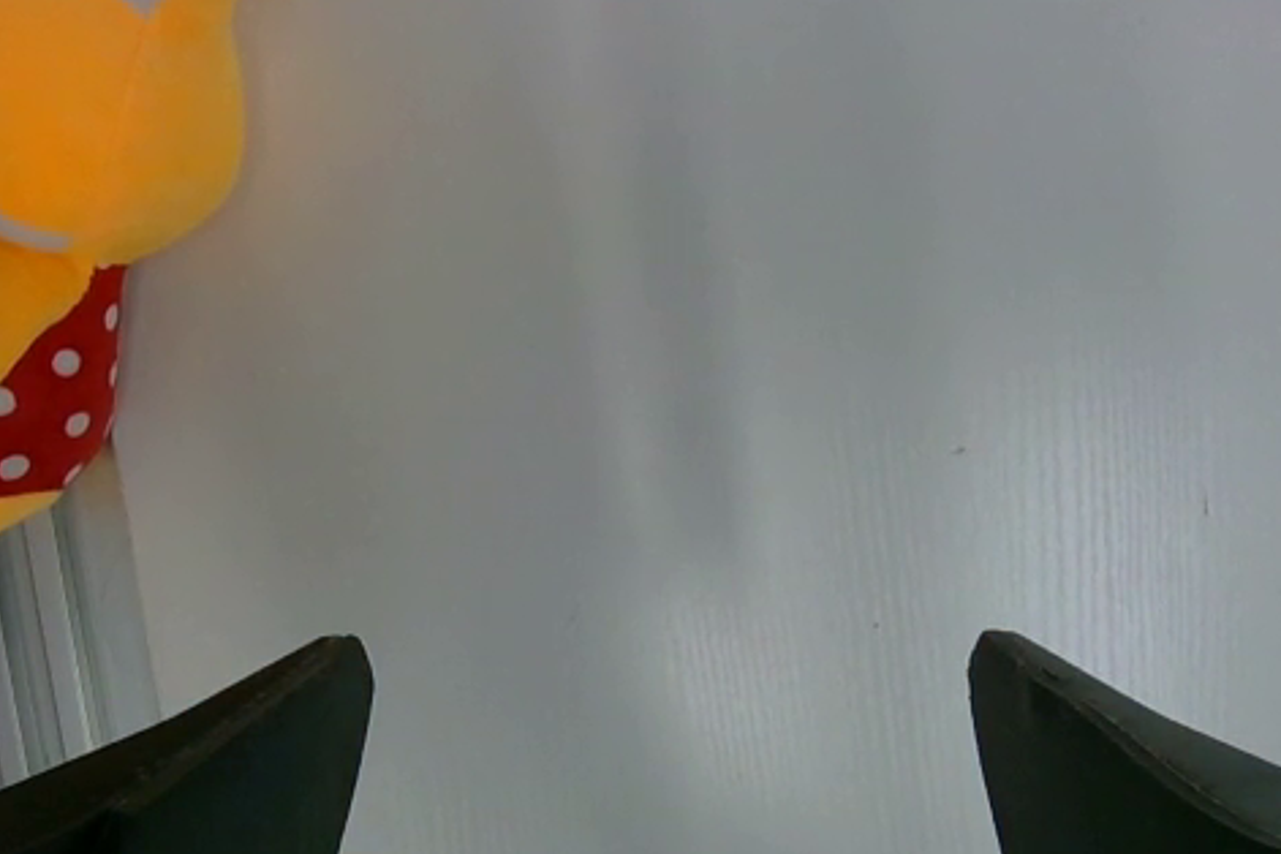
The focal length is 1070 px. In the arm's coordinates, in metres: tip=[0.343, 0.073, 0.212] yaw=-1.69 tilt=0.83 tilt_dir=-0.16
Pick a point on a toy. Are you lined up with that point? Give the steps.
Toy: pixel (25, 28)
Where the gripper would land if lowered vertically: (641, 559)
Offset right in the picture ≈ -0.136 m
Offset up in the picture ≈ 0.125 m
Picture right, in the arm's axes = (cos(yaw), sin(yaw)) = (cos(-1.69), sin(-1.69)) = (-0.119, -0.993)
Picture up, in the arm's axes = (-sin(yaw), cos(yaw)) = (0.993, -0.119)
Move = offset right × picture right + offset up × picture up = -0.136 × (-0.119, -0.993) + 0.125 × (0.993, -0.119) = (0.140, 0.120) m
Goal = tip + move = (0.343, 0.073) + (0.140, 0.120) = (0.483, 0.193) m
Length of the move = √(0.140² + 0.120²) = 0.184 m
Lined up (within 0.02 m)? 0.184 ≥ 0.02, so no
